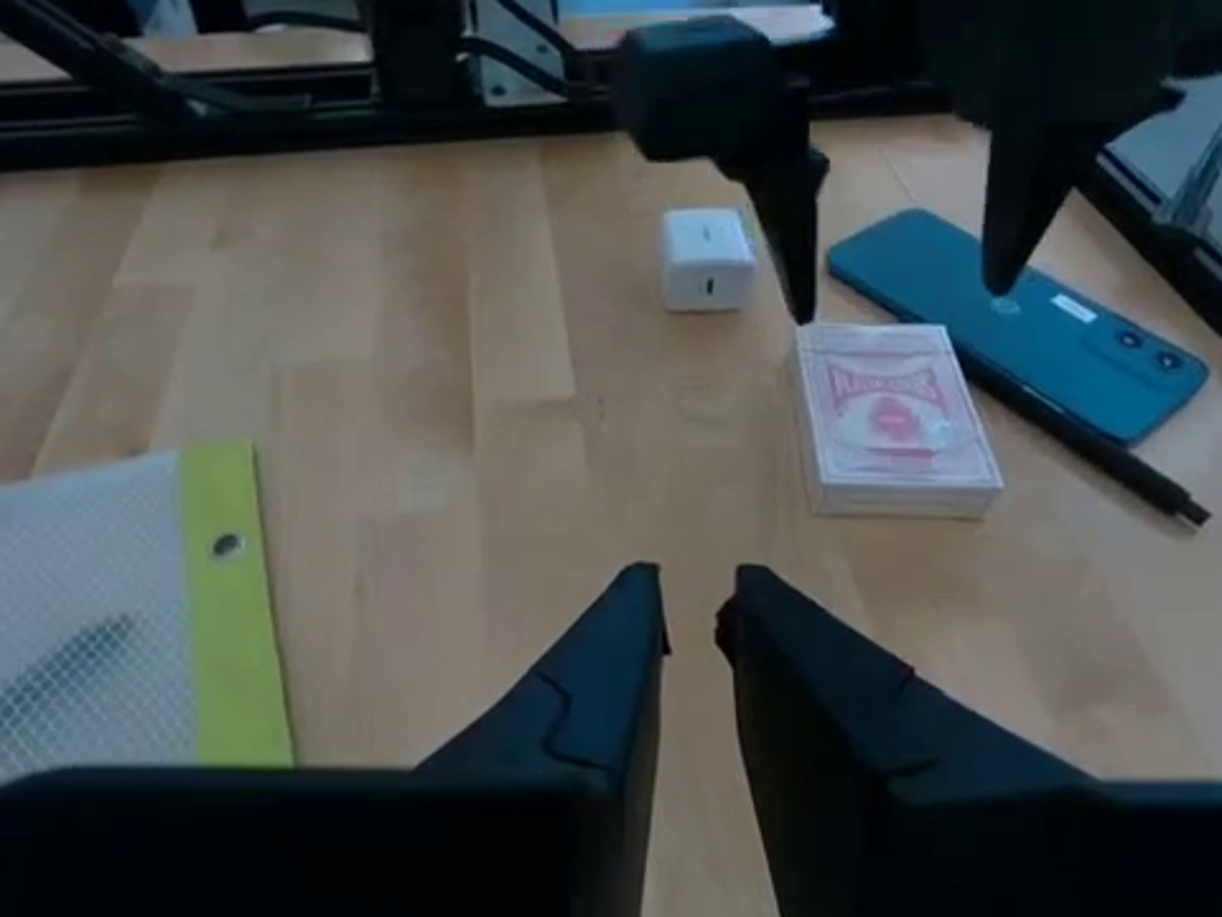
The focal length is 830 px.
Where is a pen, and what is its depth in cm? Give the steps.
Pixel: (1067, 429)
Edges: (958, 354), (1205, 521)
Apparent size = sqrt((1205 - 958)^2 + (521 - 354)^2) = 298 px
Physical size: about 11.3 cm
Distance = focal length * physical size / apparent size = 830 * 11.3 / 298 = 31.5 cm
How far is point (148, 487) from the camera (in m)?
0.310
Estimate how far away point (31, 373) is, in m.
0.359
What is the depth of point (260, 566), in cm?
28.8
